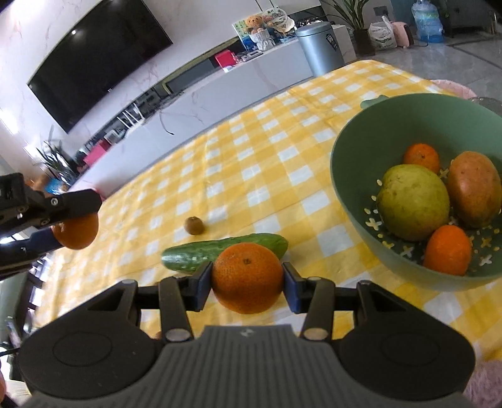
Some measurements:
If the photo were flipped vertically, which side would the green fruit @ (x=413, y=201) be on, left or right?
Answer: right
In standard image pixel coordinates, would the check x(the cucumber) > x(the green fruit @ (x=413, y=201)) pass?
Answer: no
Which of the green fruit @ (x=413, y=201) or the cucumber would a ball rolled straight from the camera at constant speed hit first, if aimed at each in turn?
Answer: the green fruit
If the camera may only move in a straight line, which of the green fruit @ (x=413, y=201) or the cucumber is the shorter trip to bump?
Answer: the green fruit
